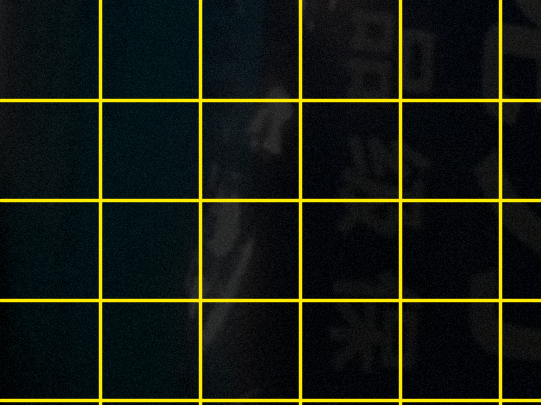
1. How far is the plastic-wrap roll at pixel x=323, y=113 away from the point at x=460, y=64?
Straight line: 1 cm.
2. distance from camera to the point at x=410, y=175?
The depth is 6 cm.
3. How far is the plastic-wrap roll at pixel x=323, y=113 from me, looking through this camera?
Around 6 cm.
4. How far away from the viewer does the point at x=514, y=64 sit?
I'd estimate 6 cm.
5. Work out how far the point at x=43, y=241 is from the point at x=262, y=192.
Looks like 2 cm.
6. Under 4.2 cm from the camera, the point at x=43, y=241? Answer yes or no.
no
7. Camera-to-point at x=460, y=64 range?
The camera is 6 cm from the point at x=460, y=64.
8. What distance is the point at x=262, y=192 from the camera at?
I'd say 6 cm.
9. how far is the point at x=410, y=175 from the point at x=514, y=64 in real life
About 1 cm, straight-line.
